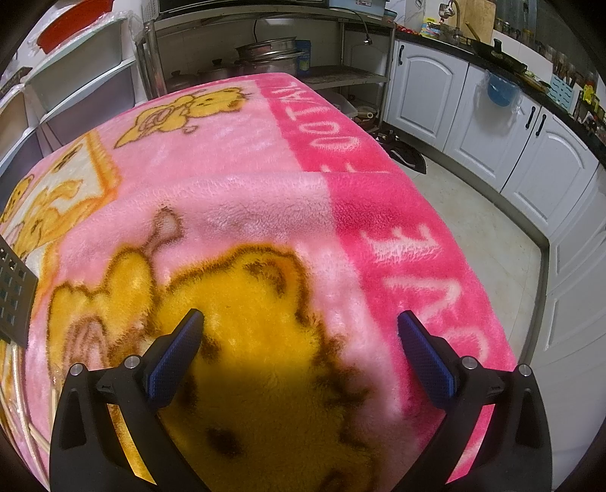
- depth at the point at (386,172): 0.16 meters
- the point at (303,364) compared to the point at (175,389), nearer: The point at (175,389)
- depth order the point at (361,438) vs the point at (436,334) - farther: The point at (436,334)
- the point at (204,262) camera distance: 0.12 meters
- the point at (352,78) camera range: 0.89 meters
